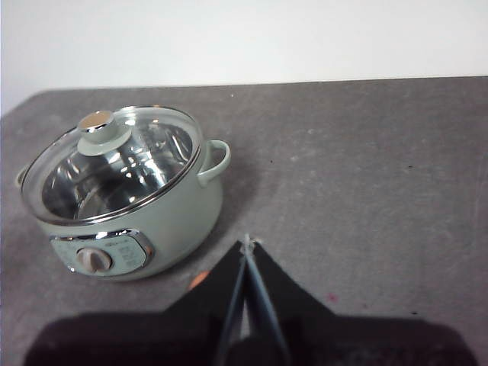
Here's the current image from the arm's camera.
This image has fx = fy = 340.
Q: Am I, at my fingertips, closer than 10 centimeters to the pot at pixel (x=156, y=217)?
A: no
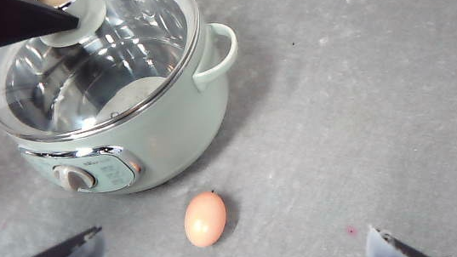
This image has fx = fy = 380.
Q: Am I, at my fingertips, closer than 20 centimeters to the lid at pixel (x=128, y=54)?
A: no
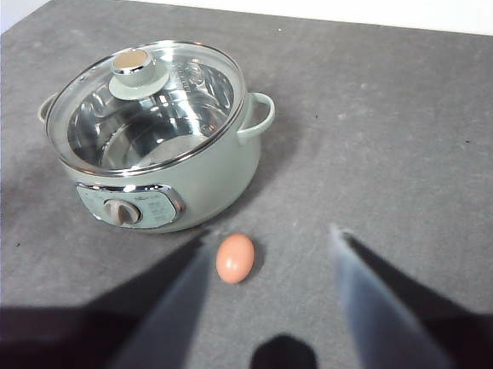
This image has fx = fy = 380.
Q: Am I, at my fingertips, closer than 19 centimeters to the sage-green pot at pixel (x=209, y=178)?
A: no
